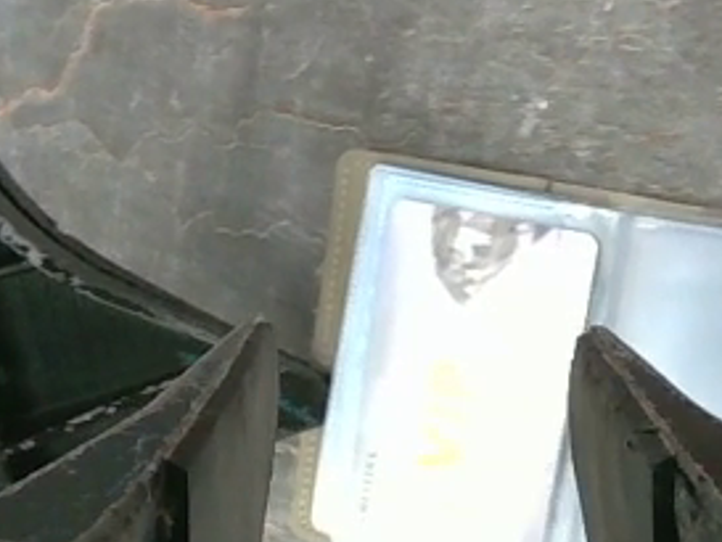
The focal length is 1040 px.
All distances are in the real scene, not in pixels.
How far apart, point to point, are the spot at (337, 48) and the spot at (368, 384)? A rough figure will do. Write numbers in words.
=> ten centimetres
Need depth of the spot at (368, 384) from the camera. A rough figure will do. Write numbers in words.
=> twenty-six centimetres
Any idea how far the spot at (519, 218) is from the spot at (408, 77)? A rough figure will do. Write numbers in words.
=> six centimetres
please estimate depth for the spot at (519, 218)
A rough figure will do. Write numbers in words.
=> twenty-three centimetres
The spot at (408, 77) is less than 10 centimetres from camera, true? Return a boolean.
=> false
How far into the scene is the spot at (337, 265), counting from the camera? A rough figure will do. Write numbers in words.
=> twenty-nine centimetres
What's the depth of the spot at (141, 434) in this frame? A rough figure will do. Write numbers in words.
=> eleven centimetres
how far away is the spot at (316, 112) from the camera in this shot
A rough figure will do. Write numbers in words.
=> twenty-nine centimetres
